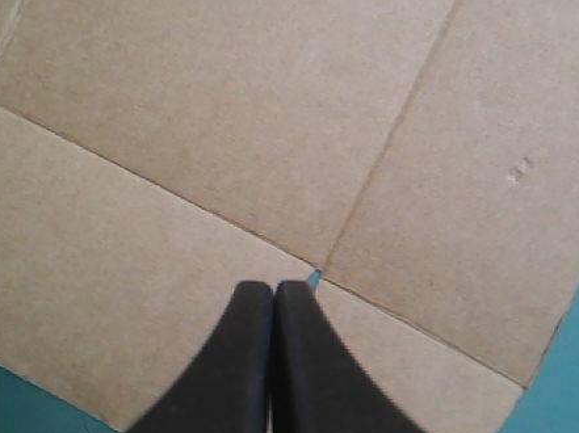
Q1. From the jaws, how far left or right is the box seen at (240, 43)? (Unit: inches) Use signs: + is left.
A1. +0.4

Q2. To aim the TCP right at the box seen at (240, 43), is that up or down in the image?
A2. up

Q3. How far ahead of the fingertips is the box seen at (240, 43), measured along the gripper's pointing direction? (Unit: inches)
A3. 5.5

